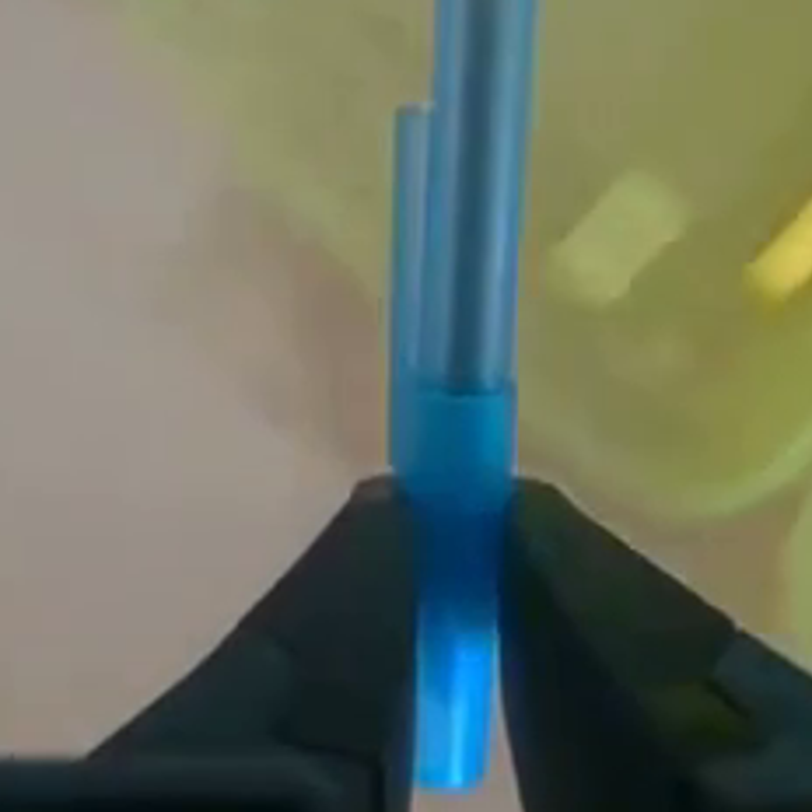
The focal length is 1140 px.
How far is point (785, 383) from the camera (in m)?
0.204
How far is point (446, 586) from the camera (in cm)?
9.8
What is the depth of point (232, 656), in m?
0.071
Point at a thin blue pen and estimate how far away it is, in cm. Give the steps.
Location: (463, 155)
Opposite edges: (398, 259), (517, 265)
Span in pixels = √((517 − 398)² + (265 − 259)²) = 119 px
True span ≈ 1.0 cm
Distance = focal length × true span ÷ span in pixels = 1140 × 1.0 ÷ 119 = 9.6 cm
